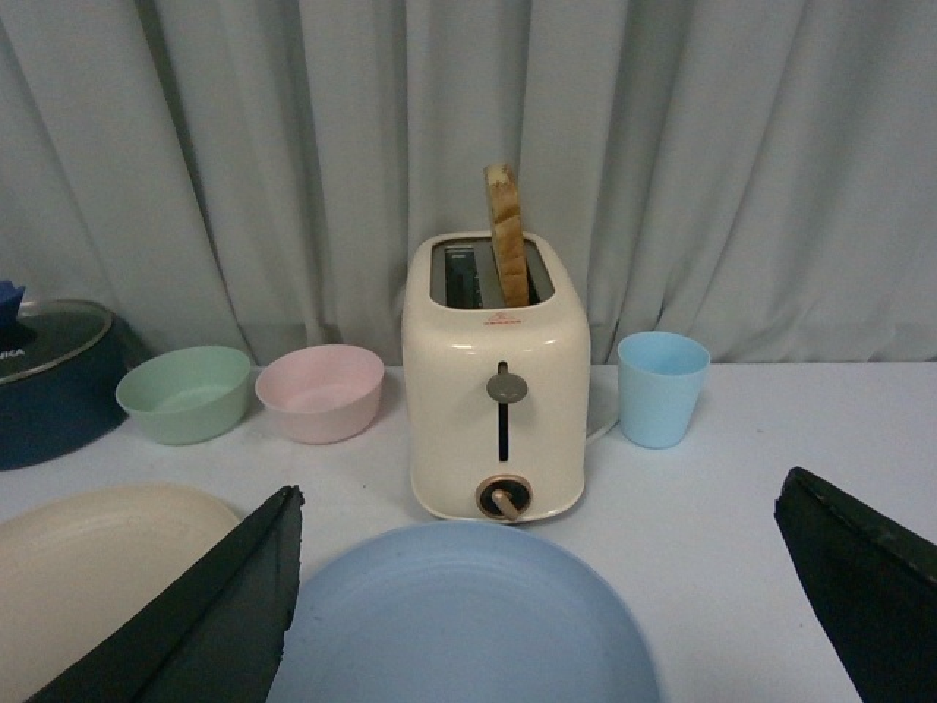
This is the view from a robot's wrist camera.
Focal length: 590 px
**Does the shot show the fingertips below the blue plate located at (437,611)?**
No.

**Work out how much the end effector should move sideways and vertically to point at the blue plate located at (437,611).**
Left: 0.029 m and down: 0.252 m.

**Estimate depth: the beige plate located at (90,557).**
0.410 m.

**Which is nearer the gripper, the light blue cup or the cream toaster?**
The cream toaster.

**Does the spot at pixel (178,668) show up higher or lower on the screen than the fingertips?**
Lower.

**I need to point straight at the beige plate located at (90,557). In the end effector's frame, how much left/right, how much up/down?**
Left: 0.278 m and down: 0.258 m.

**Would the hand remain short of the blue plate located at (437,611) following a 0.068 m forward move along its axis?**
Yes.

